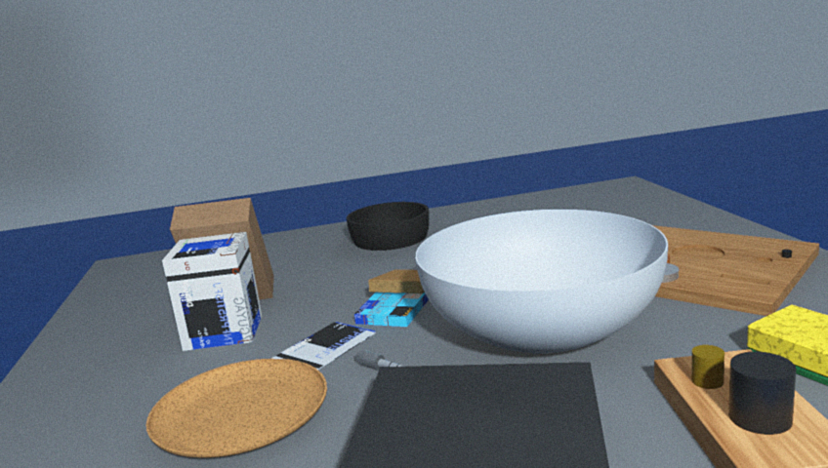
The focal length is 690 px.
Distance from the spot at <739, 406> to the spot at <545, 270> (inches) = 10.8
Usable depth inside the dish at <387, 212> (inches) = 1.3
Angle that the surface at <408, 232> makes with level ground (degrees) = 82
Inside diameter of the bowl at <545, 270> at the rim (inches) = 8.0
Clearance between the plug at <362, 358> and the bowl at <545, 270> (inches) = 1.9
